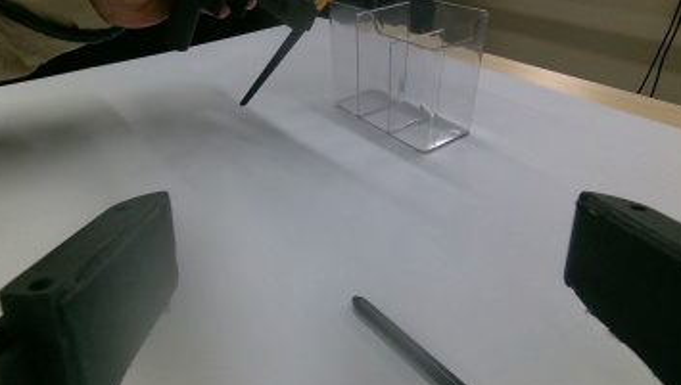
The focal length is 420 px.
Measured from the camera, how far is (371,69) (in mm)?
342

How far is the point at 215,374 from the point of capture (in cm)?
18.8

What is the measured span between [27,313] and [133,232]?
2.0 centimetres

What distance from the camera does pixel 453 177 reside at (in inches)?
12.03

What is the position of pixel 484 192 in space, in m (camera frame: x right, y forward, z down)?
(0.099, 0.290, 0.000)

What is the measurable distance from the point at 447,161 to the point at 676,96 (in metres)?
1.269

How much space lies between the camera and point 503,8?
144.6 cm

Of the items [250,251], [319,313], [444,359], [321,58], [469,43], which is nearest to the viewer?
[444,359]

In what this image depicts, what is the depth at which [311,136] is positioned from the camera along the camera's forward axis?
364mm

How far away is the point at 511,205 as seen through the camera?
27.6 cm

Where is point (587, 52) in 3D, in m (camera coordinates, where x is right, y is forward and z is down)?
(0.781, 1.313, -0.443)

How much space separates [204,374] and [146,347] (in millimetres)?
35

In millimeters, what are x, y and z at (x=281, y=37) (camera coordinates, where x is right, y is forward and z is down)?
(-89, 612, -232)

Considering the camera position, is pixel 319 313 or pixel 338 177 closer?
pixel 319 313

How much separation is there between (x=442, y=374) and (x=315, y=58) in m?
0.434

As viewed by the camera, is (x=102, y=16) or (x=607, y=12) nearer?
(x=102, y=16)

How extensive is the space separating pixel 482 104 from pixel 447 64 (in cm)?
12.0

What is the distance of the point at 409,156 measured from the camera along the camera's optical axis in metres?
0.332

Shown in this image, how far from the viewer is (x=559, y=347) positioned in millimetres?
193

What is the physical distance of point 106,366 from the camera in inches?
2.46

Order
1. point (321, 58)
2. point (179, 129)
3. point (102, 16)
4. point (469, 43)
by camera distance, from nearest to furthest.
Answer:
point (469, 43), point (102, 16), point (179, 129), point (321, 58)

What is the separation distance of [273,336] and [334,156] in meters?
0.169
